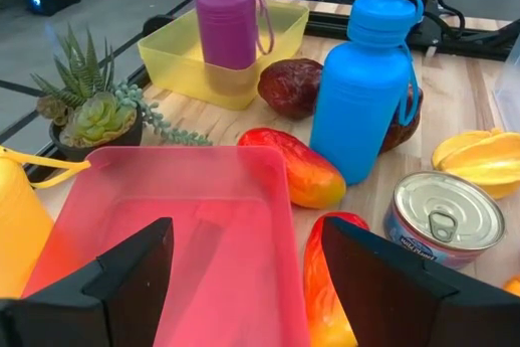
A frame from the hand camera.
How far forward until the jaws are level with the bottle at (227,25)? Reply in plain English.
In the gripper's forward direction, the gap from the tips to the bottle at (227,25) measures 32.7 cm.

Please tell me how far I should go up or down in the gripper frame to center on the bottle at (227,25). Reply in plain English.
The up/down offset of the bottle at (227,25) from the tool axis, in the tool frame, is 8.4 cm up.

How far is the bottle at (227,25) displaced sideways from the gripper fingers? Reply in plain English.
Taken left-right from the claw, the bottle at (227,25) is located 0.7 cm left.

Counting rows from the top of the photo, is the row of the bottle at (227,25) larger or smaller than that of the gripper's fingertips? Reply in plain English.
The row number is smaller for the bottle at (227,25).

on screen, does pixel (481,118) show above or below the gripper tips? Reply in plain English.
Pixel (481,118) appears above the gripper tips in the photo.

